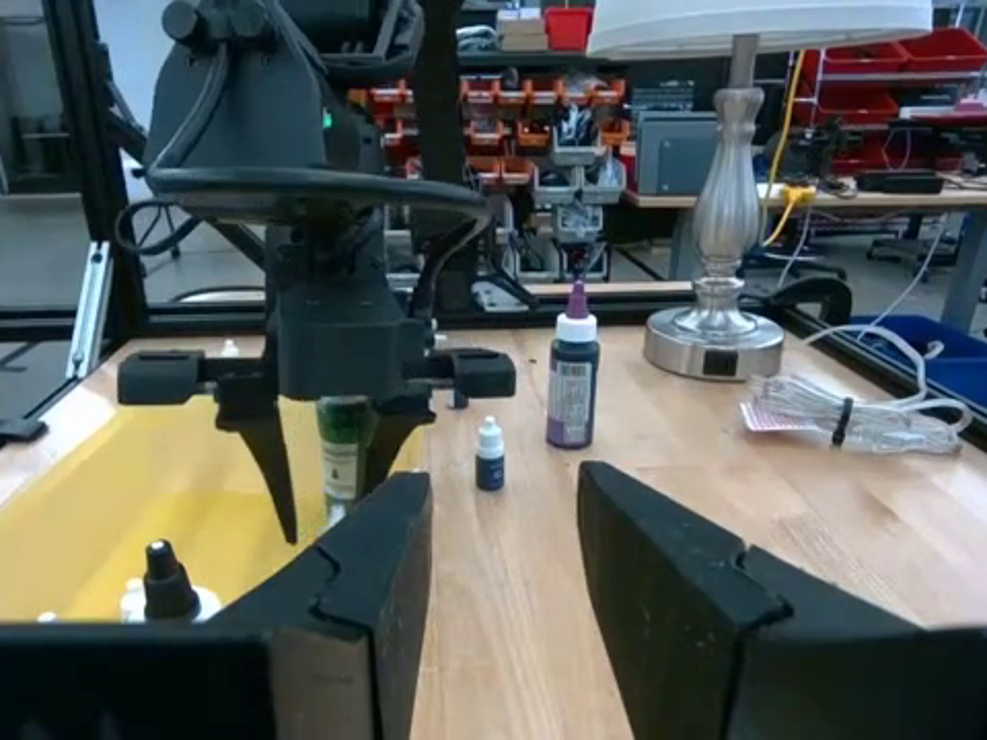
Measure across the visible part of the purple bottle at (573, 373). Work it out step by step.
Actual size ≈ 11.9 cm
Edge pixels: (567, 447), (581, 281)
Size in the image = √((581 − 567)² + (447 − 281)²) = 167 px
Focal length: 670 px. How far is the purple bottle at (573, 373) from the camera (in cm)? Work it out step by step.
Depth = focal length × actual size ÷ size in the image = 670 × 11.9 ÷ 167 = 47.7 cm
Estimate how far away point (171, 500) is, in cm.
42.5
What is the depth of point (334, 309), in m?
0.259
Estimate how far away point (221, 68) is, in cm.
22.1
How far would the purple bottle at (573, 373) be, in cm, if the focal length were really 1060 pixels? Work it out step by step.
Depth = focal length × actual size ÷ size in the image = 1060 × 11.9 ÷ 167 = 75.5 cm
